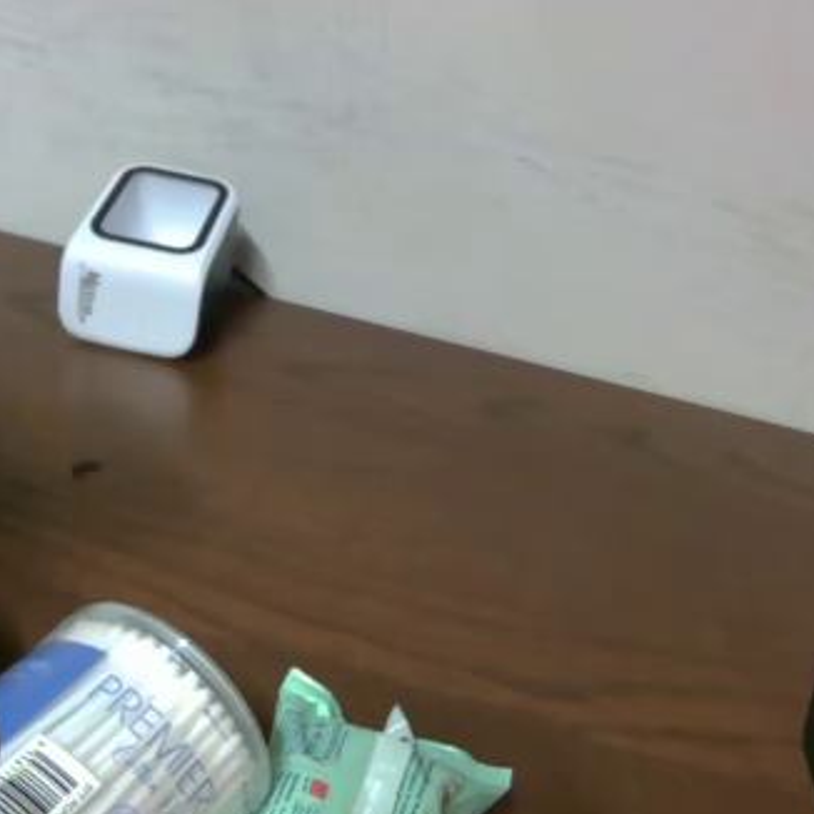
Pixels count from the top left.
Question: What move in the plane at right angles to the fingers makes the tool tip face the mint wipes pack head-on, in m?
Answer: left by 0.003, down by 0.125

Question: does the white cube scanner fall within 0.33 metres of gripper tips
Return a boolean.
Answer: false

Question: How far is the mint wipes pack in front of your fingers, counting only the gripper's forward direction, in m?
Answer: 0.103

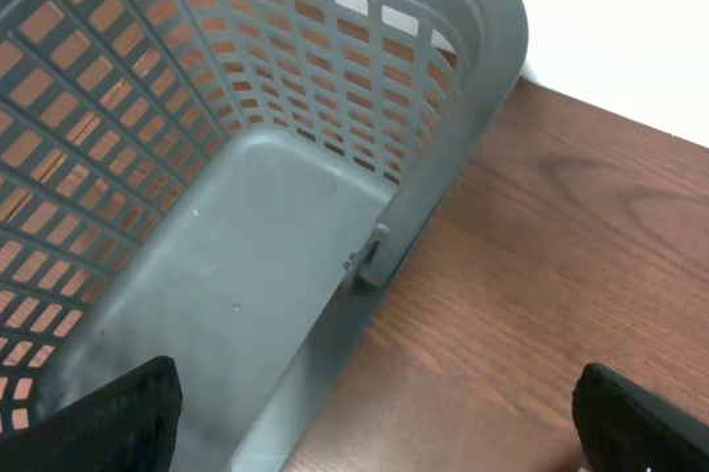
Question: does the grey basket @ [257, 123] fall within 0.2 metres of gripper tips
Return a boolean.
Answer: false

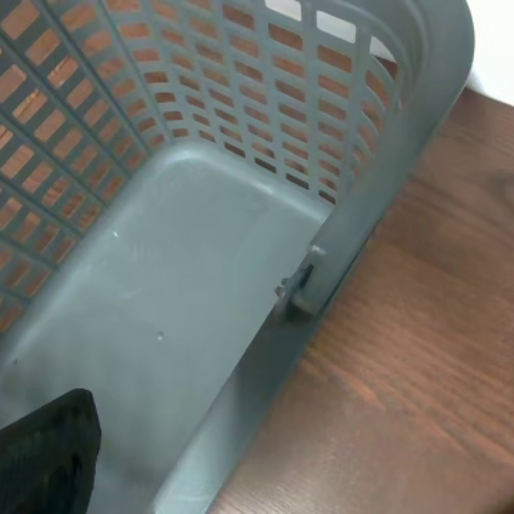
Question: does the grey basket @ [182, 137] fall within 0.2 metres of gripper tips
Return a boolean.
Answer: false

